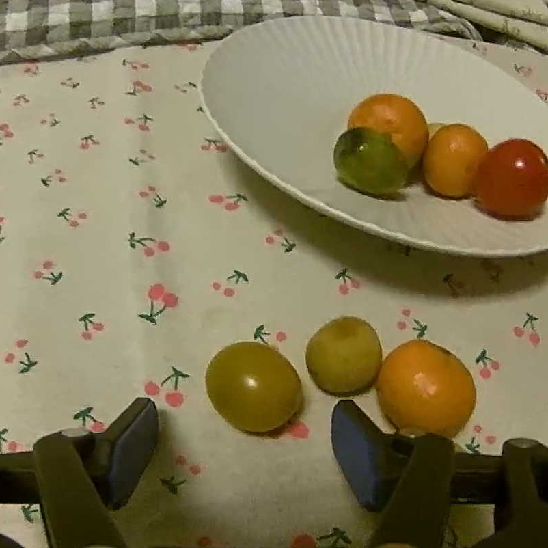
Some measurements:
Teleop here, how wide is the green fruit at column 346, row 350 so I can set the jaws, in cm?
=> Roughly 2.7 cm
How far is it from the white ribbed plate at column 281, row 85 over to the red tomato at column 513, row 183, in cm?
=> Roughly 13.9 cm
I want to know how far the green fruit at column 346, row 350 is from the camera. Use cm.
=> Roughly 16.9 cm
